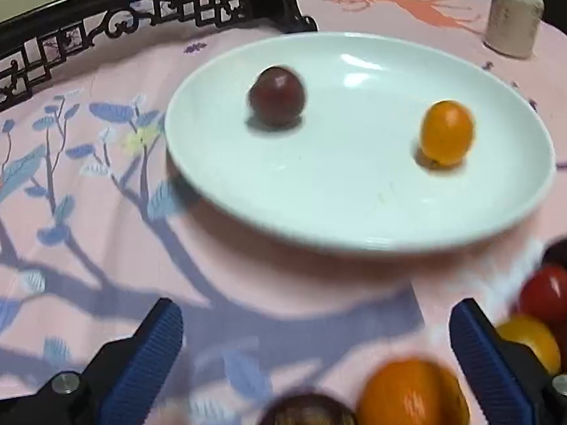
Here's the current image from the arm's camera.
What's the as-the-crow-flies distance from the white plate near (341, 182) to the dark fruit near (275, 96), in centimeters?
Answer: ~7.2 cm.
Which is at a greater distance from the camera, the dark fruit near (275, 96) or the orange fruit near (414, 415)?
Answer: The dark fruit.
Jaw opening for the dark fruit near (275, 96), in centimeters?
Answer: ~3.6 cm.
